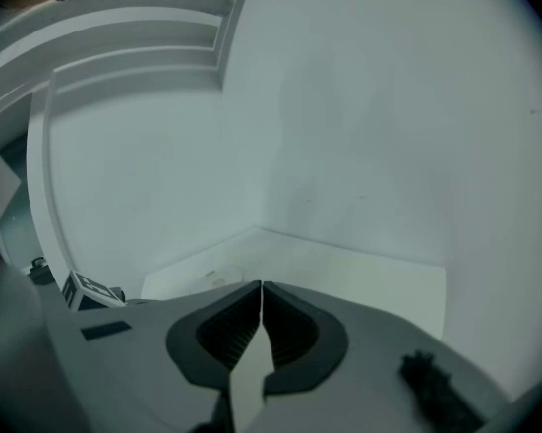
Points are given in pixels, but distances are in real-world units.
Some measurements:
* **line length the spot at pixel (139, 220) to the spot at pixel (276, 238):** 0.579 metres
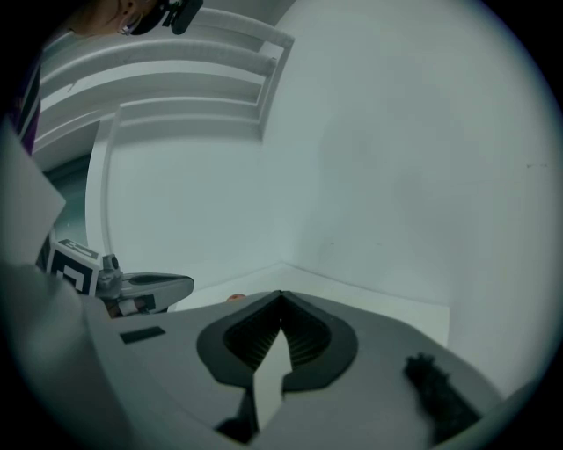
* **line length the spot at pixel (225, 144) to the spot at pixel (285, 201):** 0.449 metres
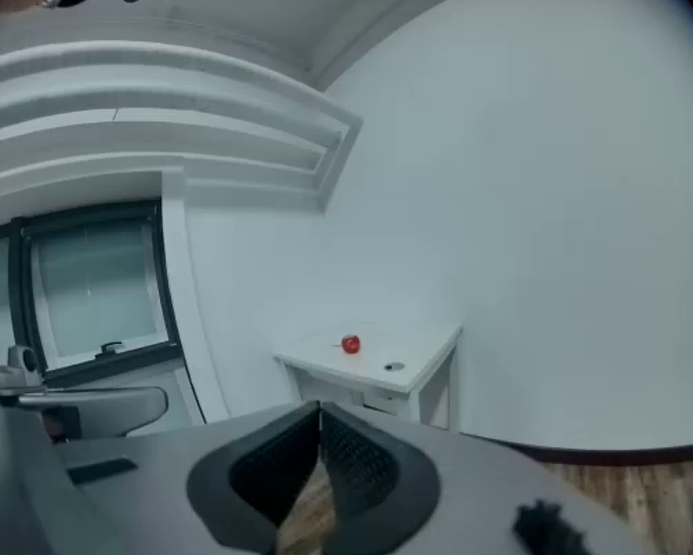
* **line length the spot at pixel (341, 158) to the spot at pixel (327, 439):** 1.366 metres
